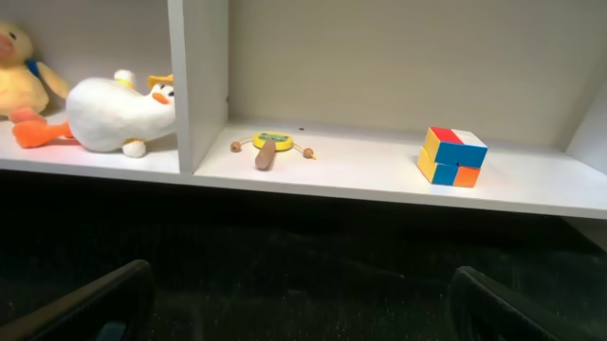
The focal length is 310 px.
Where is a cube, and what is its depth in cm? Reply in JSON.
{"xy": [439, 173], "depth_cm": 34.7}
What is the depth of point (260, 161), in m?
0.338
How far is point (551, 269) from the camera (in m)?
0.372
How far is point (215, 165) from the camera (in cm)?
33.2
